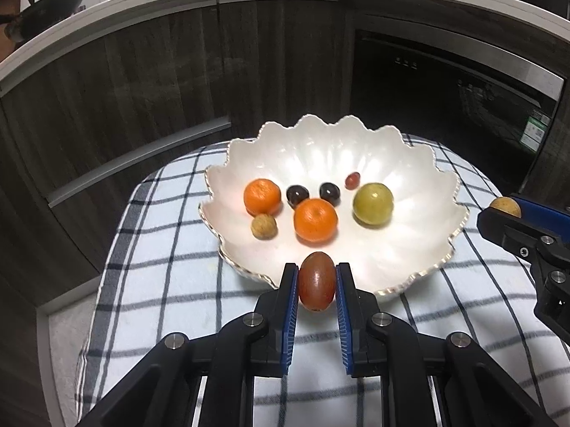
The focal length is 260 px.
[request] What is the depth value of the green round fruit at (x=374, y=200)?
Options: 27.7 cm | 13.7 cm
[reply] 27.7 cm
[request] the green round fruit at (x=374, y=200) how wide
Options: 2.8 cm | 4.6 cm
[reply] 4.6 cm
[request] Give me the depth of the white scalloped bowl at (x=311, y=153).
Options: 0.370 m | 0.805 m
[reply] 0.370 m
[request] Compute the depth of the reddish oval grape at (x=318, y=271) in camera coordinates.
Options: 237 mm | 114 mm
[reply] 114 mm
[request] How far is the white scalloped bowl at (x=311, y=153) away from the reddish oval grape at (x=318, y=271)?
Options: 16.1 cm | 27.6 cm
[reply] 27.6 cm
